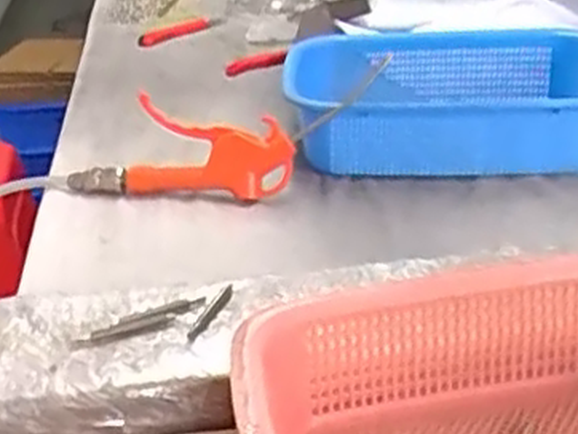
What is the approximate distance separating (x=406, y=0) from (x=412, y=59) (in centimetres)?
37.3

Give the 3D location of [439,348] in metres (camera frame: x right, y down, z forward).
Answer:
(0.080, 0.071, 0.511)

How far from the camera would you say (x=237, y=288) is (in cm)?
57.2

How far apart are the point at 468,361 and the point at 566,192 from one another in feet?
0.975

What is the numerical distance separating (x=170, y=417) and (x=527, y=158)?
45.8cm

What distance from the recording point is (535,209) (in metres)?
0.760

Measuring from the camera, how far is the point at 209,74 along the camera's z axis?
108.4 centimetres

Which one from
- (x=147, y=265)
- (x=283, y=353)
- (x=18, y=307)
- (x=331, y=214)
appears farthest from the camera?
(x=331, y=214)

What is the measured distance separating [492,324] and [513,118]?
1.005ft

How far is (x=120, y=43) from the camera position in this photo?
3.960ft

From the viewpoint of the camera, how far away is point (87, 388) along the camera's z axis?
0.486 metres

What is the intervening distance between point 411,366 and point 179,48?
76.7 centimetres

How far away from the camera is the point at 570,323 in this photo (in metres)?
0.524

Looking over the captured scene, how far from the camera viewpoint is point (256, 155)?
0.754 metres

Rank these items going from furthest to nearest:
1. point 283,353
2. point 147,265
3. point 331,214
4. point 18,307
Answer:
point 331,214 > point 147,265 > point 18,307 > point 283,353

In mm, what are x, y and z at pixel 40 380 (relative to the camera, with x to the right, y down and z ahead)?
(-134, 88, 491)

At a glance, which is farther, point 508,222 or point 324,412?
point 508,222

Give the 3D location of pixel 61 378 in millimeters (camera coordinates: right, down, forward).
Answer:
(-122, 87, 489)

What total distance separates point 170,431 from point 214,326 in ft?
0.228

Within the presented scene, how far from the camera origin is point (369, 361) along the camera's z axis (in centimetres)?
50.3

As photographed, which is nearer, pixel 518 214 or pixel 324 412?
pixel 324 412

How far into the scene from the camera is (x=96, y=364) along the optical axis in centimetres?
50.1

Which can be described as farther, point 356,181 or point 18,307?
point 356,181
